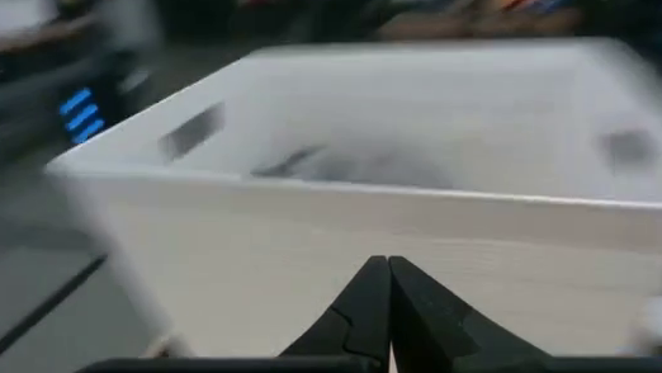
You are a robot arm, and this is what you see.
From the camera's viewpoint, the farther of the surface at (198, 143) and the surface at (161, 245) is the surface at (198, 143).
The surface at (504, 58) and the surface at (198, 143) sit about 304 mm from each other.
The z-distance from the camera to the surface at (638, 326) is 188 mm.
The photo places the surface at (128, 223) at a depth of 269 mm.
